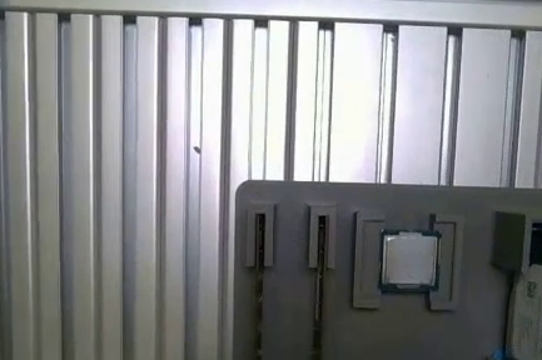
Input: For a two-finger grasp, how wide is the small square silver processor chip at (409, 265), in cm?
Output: 3.3
